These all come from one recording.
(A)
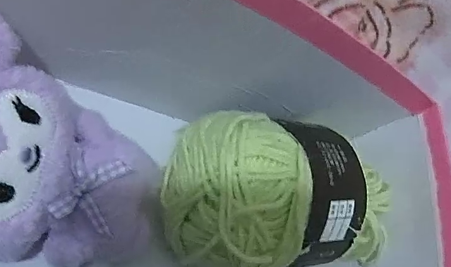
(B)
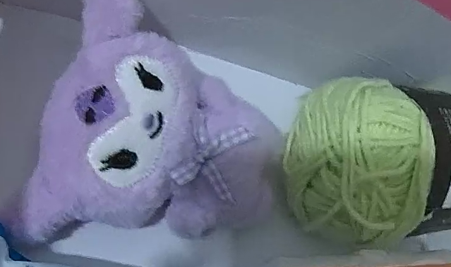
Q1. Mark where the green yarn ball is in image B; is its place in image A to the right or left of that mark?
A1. left

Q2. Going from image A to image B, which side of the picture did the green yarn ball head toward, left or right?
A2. right

